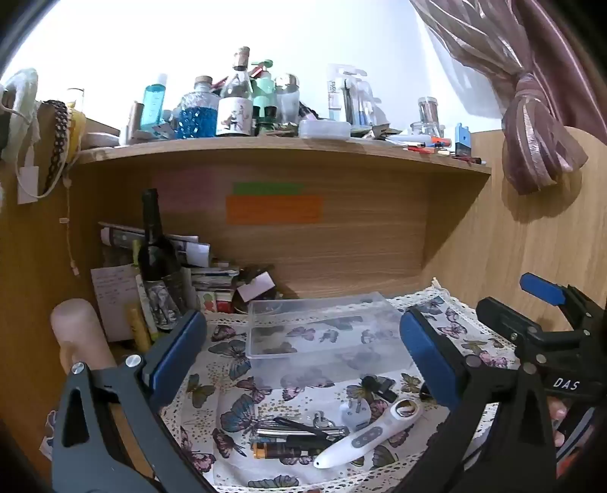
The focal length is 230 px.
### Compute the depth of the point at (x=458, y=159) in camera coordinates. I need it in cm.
Around 33.2 cm.

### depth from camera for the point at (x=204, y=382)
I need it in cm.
About 28.7 cm.

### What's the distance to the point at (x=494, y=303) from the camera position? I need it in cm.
The point at (x=494, y=303) sits about 10.9 cm away.

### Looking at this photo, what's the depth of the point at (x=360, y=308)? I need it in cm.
I'd say 51.6 cm.

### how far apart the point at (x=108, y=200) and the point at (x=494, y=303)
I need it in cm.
My estimate is 58.5 cm.

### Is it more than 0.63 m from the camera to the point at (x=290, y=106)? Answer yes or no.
no

